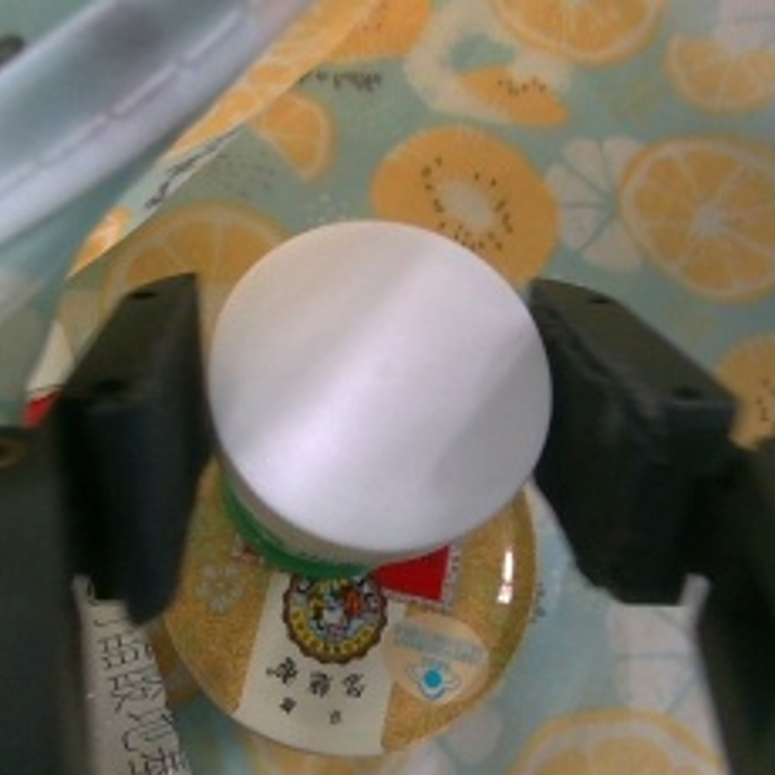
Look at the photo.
How wide must the gripper open to fit around the white-capped jar near column 375, row 395? No need to be exact.
-> 0.04 m
What's the range from the camera to the white-capped jar near column 375, row 395?
(A) 0.05 m (B) 0.08 m
-> B
